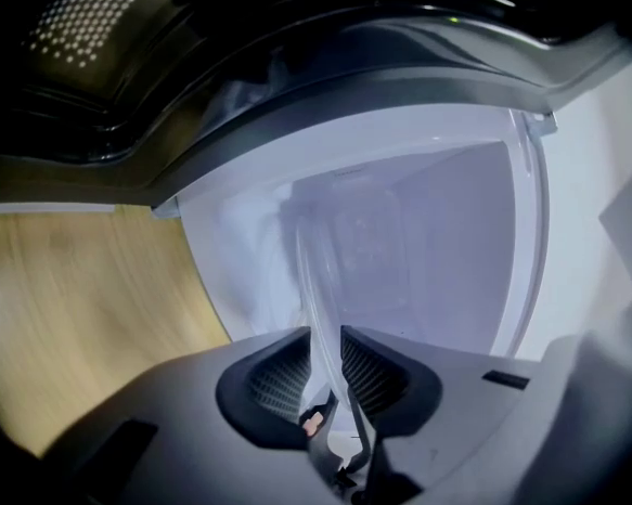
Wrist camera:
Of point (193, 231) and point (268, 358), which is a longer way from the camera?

point (193, 231)

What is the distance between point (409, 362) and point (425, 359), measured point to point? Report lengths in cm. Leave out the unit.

0.9

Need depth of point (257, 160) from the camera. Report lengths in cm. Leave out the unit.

7.0

